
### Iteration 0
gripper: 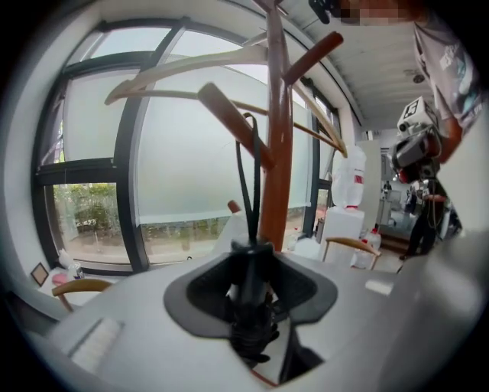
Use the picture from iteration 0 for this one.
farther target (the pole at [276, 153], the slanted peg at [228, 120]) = pole

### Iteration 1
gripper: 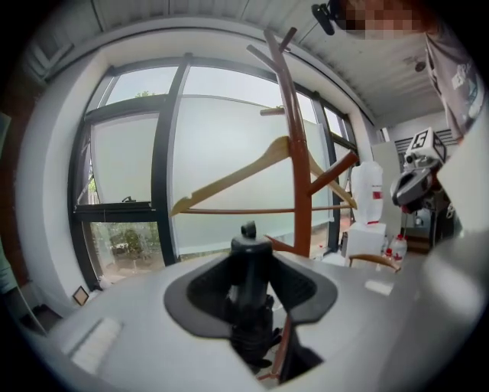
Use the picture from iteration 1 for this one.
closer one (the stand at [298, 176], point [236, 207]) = stand at [298, 176]
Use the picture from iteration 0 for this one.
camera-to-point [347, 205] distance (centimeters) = 70.0
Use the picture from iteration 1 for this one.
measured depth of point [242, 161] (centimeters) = 90.6
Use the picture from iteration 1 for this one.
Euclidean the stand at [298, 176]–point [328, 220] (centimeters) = 142.5
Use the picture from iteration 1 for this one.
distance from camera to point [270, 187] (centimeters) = 97.7
